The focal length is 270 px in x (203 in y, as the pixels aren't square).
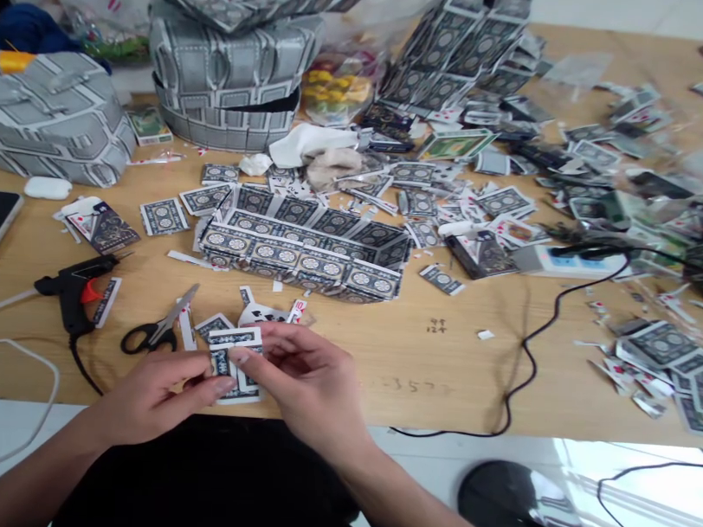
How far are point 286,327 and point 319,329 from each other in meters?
0.140

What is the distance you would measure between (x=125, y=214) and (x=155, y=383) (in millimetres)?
317

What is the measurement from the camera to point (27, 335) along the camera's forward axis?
0.192 metres

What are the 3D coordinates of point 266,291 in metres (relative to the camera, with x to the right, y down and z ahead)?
(-0.105, 0.049, 0.349)

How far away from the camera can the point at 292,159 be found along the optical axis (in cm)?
44.5

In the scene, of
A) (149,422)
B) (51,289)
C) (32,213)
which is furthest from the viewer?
(32,213)

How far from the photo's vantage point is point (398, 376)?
37.2cm

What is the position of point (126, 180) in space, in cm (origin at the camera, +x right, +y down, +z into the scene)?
(-33.0, -17.8, 33.6)

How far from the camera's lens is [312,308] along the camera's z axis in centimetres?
36.7

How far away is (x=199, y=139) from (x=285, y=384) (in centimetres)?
48.8

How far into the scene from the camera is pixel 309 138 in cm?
46.7

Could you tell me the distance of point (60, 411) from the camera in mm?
163

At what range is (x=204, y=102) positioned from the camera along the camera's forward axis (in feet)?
1.126

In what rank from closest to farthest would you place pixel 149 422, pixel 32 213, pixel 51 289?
pixel 149 422 < pixel 51 289 < pixel 32 213

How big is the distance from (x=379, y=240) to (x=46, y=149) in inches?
18.22

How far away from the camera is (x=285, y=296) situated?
0.359 m

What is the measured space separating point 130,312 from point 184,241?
147mm

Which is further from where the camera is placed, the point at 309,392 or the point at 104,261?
the point at 104,261

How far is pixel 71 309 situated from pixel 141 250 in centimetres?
13.2

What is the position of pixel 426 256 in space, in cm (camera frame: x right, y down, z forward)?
(10.2, -1.2, 49.0)

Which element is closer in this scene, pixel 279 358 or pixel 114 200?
pixel 279 358

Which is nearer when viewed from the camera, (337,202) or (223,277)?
(223,277)

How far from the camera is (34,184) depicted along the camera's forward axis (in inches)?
10.20
